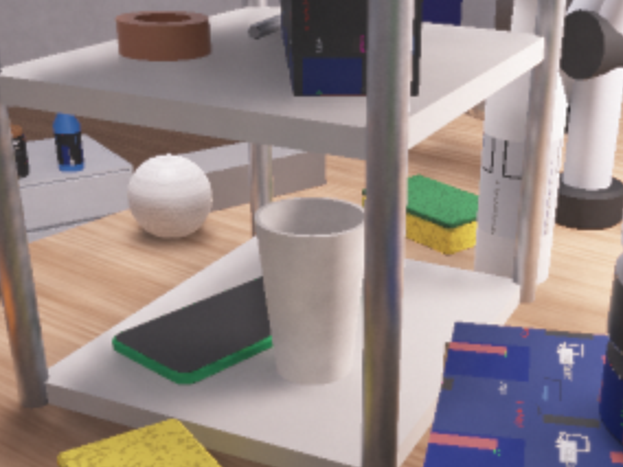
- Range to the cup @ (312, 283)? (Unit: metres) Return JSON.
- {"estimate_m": 0.54}
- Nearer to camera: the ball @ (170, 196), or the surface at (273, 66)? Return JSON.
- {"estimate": "surface at (273, 66)"}
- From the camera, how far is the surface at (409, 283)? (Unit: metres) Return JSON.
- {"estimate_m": 0.71}
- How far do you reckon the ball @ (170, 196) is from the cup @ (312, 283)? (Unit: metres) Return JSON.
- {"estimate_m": 0.28}
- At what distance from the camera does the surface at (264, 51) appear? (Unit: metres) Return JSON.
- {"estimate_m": 0.58}
